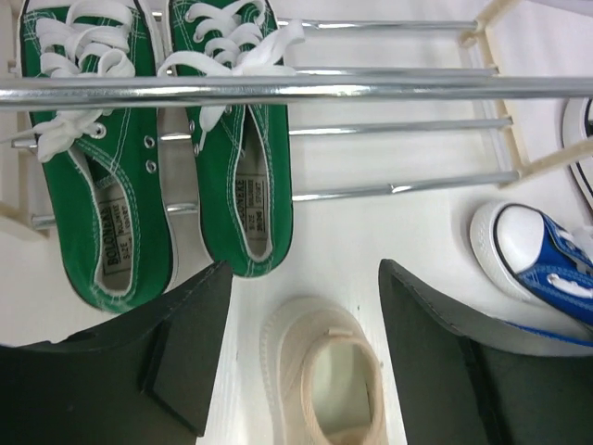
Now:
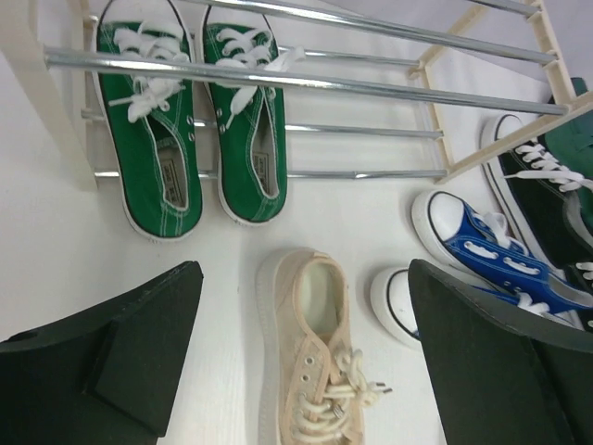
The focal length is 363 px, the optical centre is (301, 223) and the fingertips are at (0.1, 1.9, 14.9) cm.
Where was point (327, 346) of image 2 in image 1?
out of view
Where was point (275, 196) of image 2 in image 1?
[266, 255]
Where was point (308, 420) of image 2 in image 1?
out of view
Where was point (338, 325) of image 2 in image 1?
[370, 425]
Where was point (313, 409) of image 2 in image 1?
out of view
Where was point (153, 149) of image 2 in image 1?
[89, 194]
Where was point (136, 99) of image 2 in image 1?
[46, 128]
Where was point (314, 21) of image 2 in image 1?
out of view
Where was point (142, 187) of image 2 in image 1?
[76, 252]
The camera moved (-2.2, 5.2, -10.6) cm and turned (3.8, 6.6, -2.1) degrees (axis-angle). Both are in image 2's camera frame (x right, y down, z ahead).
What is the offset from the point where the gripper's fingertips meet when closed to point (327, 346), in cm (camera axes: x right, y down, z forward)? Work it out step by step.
Match in image 1: out of view, so can't triangulate
Depth ~ 31.3 cm
Right of the camera = (x - centre x) * depth / focal length = (327 - 301) * 31.3 / 363 = 2.2 cm
Down from the camera = (y - centre y) * depth / focal length = (346 - 223) * 31.3 / 363 = 10.6 cm
From the fingertips = (right, down, depth) - fingertips = (2.2, 10.6, 31.3) - (0.1, 1.9, 14.9) = (2.1, 8.7, 16.4) cm
Between the fingers? no
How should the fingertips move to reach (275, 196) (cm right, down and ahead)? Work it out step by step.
Match in image 1: (266, 255)
Lens distortion: small
Without the rotation = (266, 255) rotated by (-3.8, -6.6, 2.1) degrees = (221, 278)
Parallax in y = 278 - 196 = 82 px
Pixels from centre = 278 - 223 = 55 px
Depth = (focal length * move down - pixels from centre * move ahead) / parallax = (363 * 5.2 - 55 * (-10.6)) / 82 = (1887.6 - (-583)) / 82 = 2470.6 / 82 = 30.1 cm
Right of the camera = (x - centre x) * depth / focal length = (275 - 301) * 30.1 / 363 = -2.2 cm
Down from the camera = (y - centre y) * depth / focal length = (196 - 223) * 30.1 / 363 = -2.2 cm
From the fingertips = (right, down, depth) - fingertips = (-2.2, -2.2, 30.1) - (0.1, 1.9, 14.9) = (-2.3, -4.1, 15.2) cm
Between the fingers? no
